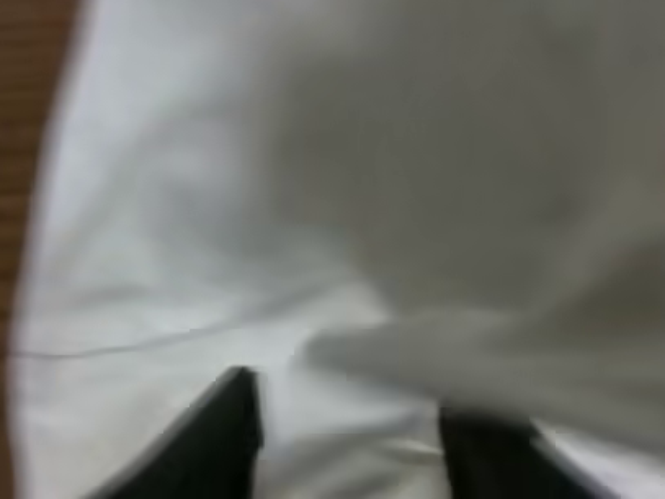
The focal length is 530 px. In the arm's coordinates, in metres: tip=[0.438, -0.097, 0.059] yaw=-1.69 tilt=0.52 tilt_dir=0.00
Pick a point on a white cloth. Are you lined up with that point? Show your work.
White cloth: at (414, 133)
Going straight down, the gripper lands at: (360, 334)
Gap right in the picture ≈ 0.015 m
Gap up in the picture ≈ 0.059 m
Picture right, in the arm's axes = (cos(yaw), sin(yaw)) = (cos(-1.69), sin(-1.69)) = (-0.119, -0.993)
Picture up, in the arm's axes = (-sin(yaw), cos(yaw)) = (0.993, -0.119)
Move = gap right * picture right + gap up * picture up = 0.015 * (-0.119, -0.993) + 0.059 * (0.993, -0.119) = (0.057, -0.022) m
Goal = tip + move = (0.438, -0.097) + (0.057, -0.022) = (0.495, -0.119) m
Distance to move = sqrt(0.057^2 + (-0.022)^2) = 0.061 m
Lined up (within 0.02 m)? 0.061 >= 0.02, so no
